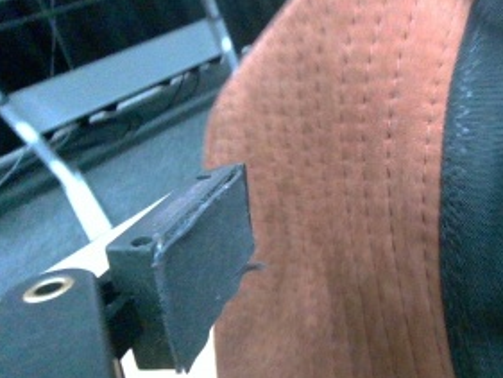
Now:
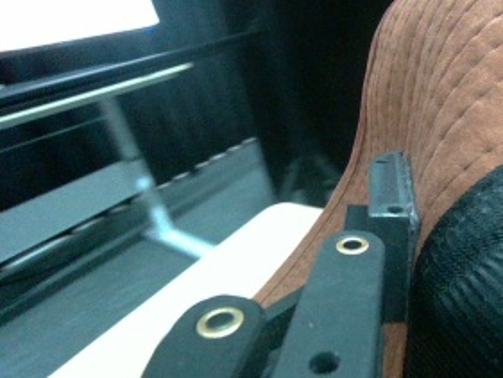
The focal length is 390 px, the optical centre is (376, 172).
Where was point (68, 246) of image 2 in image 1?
[164, 96]
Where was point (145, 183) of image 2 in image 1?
[227, 44]
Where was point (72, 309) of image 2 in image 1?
[167, 152]
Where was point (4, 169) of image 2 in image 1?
[108, 15]
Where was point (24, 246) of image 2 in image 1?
[127, 90]
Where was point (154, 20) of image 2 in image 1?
out of view
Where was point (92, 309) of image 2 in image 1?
[182, 155]
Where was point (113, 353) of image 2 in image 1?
hidden
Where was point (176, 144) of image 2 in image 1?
[260, 6]
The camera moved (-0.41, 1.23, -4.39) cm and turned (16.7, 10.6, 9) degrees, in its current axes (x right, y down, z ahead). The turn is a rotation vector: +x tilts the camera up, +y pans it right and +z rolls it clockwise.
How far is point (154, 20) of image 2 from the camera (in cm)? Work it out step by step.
In image 1: out of view, so can't triangulate
Estimated depth: about 178.9 cm
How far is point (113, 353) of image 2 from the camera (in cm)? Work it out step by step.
In image 1: hidden, so can't triangulate
Estimated depth: about 39.5 cm
